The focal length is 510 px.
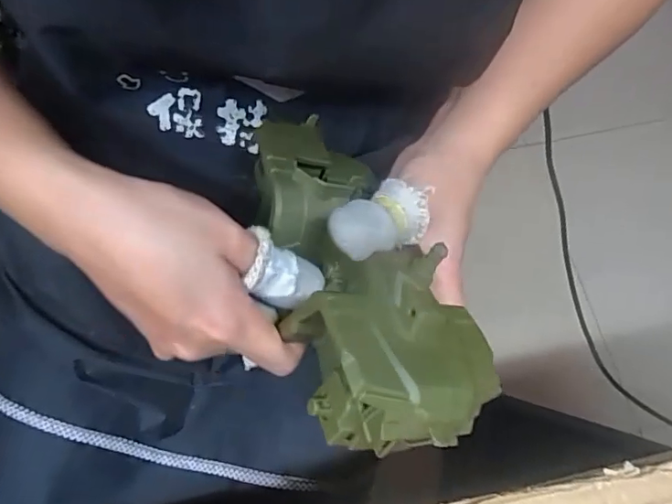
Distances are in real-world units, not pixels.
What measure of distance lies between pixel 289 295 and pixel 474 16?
143 millimetres

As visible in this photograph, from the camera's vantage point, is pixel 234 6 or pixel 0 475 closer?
pixel 234 6

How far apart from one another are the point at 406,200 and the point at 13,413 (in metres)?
0.30

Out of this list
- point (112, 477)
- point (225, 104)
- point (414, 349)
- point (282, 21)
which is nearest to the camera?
point (414, 349)

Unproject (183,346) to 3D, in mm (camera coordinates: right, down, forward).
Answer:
(-65, 40, 212)

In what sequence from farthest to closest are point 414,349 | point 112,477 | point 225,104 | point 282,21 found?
point 112,477 > point 225,104 > point 282,21 > point 414,349

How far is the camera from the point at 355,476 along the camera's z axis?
36.8cm

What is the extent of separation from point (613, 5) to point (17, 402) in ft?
1.47

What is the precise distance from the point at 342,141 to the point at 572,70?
0.14m

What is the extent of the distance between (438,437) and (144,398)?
0.800ft

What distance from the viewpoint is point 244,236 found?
0.709 feet

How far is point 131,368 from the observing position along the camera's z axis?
346 millimetres

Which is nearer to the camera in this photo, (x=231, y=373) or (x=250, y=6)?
(x=250, y=6)

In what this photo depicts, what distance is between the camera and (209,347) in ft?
0.70

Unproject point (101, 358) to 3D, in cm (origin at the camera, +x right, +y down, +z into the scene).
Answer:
(-16.1, 7.3, 33.5)

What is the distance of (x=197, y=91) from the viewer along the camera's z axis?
294 millimetres

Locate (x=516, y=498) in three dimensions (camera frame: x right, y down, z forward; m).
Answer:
(0.078, 0.108, 0.230)

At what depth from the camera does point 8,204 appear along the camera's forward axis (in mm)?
218

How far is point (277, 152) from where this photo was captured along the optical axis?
0.25 meters

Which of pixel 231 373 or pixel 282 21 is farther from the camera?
pixel 231 373

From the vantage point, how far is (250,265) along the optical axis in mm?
218

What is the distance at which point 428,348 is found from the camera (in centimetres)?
19.7

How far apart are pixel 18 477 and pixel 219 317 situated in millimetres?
236
